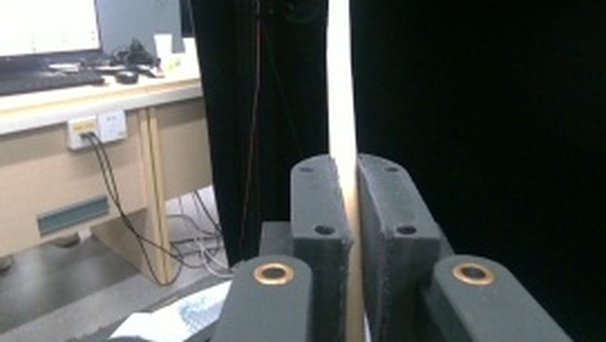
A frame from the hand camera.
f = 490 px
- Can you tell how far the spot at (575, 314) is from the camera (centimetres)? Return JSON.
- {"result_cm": 103.9}
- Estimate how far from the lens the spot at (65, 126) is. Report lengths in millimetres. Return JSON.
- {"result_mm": 1355}
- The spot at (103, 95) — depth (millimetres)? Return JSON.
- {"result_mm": 1432}
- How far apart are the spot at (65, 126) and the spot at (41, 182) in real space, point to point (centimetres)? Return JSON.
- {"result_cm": 17.3}
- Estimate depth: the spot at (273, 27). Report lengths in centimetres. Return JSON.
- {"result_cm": 134.7}
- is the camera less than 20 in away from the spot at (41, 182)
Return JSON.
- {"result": false}
